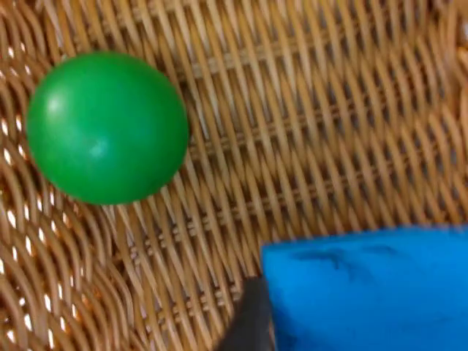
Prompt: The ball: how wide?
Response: 4.2 cm.

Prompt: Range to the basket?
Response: 14.7 cm.

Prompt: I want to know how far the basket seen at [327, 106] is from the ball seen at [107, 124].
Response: 7.2 cm.

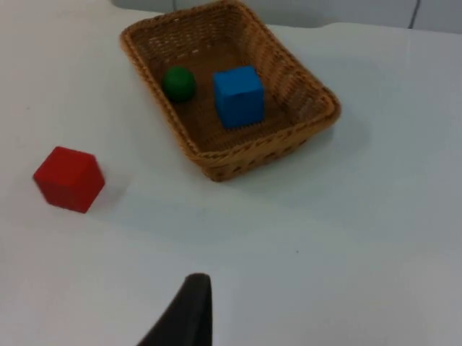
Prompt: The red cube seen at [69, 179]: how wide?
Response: 6.6 cm.

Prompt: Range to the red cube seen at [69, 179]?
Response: 45.9 cm.

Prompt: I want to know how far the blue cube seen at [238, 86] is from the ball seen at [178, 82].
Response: 8.8 cm.

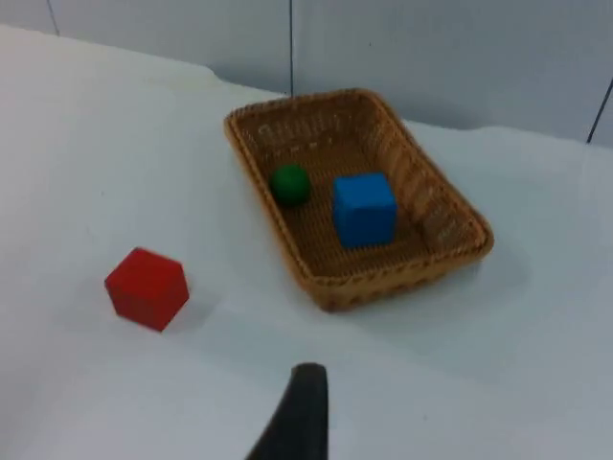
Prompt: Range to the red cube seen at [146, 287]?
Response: 49.5 cm.

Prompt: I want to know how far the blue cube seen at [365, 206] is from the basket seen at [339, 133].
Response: 19.1 cm.

